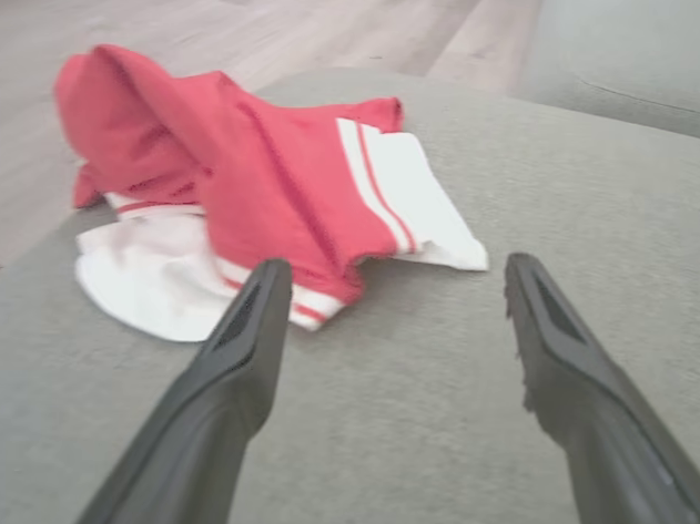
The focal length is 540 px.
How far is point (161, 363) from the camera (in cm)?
21.0
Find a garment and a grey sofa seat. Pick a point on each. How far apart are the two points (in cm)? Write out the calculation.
Garment: at (241, 181), depth: about 22.0 cm
Grey sofa seat: at (689, 44), depth: about 64.2 cm
Offset in the image plane: about 45.9 cm
Depth offset = 64.2 - 22.0 = 42.2 cm
Straight-line distance = sqrt(offset in the image plane^2 + depth offset^2) = sqrt(45.9^2 + 42.2^2) = 62.4 cm
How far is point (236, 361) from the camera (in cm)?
7.9
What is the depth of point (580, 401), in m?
0.07
